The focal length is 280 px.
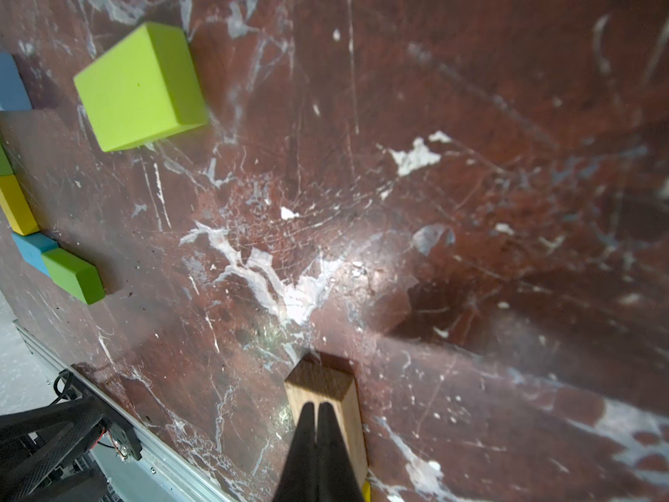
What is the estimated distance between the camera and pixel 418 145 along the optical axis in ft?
0.262

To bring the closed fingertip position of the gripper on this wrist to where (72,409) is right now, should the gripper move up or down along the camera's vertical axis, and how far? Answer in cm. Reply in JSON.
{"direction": "down", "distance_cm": 3.7}

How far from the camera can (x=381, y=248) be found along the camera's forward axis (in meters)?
0.096

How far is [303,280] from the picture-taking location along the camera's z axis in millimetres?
118

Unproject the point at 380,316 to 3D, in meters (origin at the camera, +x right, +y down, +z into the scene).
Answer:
(0.017, 0.023, 0.107)

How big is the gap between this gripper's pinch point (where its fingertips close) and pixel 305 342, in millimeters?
40

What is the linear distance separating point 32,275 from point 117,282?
23.7 centimetres

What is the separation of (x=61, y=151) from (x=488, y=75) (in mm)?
240

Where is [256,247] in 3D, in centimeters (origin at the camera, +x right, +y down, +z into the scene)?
(-3.5, -0.1, 12.4)

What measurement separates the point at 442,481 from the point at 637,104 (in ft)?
0.454

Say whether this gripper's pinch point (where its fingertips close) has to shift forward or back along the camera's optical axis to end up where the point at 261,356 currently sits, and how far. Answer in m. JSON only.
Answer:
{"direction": "forward", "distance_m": 0.060}

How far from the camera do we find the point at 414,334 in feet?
0.340

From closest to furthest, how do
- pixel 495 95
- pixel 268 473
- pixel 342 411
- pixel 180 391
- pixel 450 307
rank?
pixel 495 95 → pixel 450 307 → pixel 342 411 → pixel 268 473 → pixel 180 391

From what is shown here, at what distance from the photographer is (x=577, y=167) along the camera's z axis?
6.7 cm

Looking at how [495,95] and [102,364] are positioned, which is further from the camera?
[102,364]

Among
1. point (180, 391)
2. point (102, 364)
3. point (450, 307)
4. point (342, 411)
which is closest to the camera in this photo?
point (450, 307)

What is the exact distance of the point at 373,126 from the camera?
8.3 cm

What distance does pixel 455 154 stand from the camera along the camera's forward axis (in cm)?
7.7

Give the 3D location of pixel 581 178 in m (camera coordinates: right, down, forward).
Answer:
(0.056, -0.015, 0.068)

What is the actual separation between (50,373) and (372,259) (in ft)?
2.500

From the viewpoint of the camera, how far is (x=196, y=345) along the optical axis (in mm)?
187

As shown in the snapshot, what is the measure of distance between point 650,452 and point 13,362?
89.1 cm

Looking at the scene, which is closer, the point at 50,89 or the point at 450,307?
the point at 450,307

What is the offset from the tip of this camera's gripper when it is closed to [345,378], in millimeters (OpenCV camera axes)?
(10, 2, 31)

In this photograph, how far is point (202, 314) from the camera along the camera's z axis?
16.7cm

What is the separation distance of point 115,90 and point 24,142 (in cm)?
17.0
